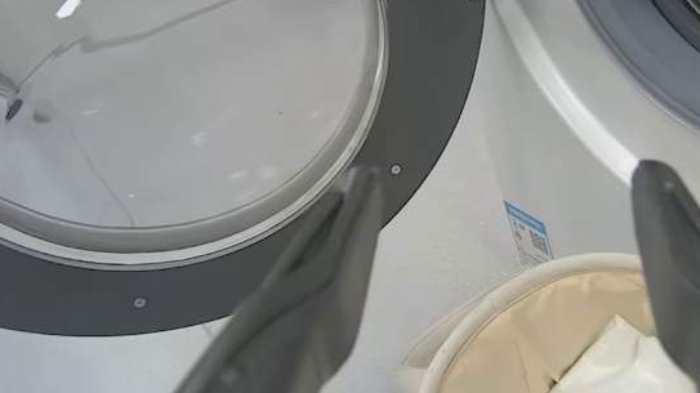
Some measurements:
Please compare the point at (9, 98) and the basket at (511, 347) and say which is nearer to the camera. Answer in JSON. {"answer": "point at (9, 98)"}
The point at (67, 329) is how far from the camera, in mm? Answer in JSON. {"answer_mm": 509}
What's the camera's distance to the point at (192, 48), in mm? Answer in JSON. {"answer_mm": 445}
What's the z-distance of the point at (529, 75) from the camera, in mm? Answer in JSON. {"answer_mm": 529}
